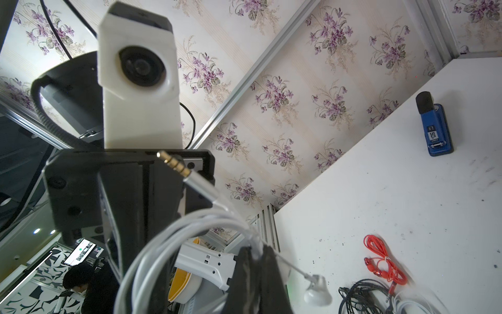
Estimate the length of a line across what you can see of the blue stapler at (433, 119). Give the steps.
True size ≈ 14.8 cm
Endpoints: (426, 91), (442, 154)
Apparent size = √((442 − 426)² + (154 − 91)²) = 65 px
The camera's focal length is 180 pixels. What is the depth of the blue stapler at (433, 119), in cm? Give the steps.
Depth = focal length × true size ÷ apparent size = 180 × 14.8 ÷ 65 = 41.0 cm
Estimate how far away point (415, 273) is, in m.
0.30
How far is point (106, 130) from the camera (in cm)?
10.1
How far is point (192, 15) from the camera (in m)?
0.49
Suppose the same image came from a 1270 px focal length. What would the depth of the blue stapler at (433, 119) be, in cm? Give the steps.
Depth = focal length × true size ÷ apparent size = 1270 × 14.8 ÷ 65 = 289.2 cm
